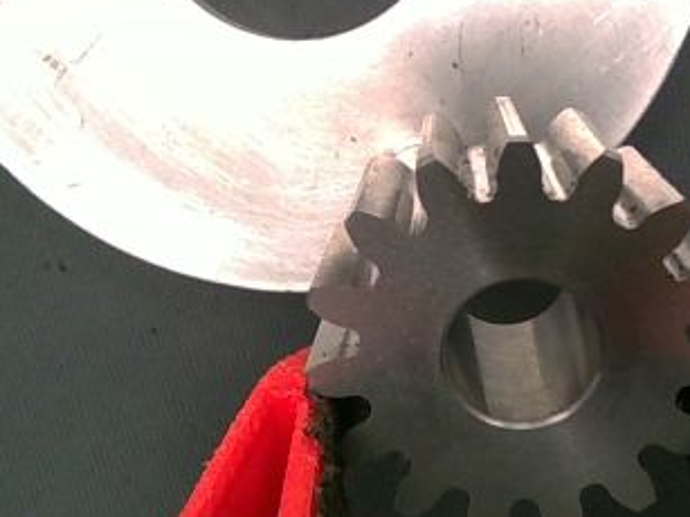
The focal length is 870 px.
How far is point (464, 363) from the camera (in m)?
0.091
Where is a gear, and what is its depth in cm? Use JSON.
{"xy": [509, 270], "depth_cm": 8.1}
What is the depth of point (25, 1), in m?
0.138
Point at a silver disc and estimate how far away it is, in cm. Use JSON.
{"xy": [554, 1], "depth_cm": 14.1}
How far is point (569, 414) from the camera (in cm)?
8.4
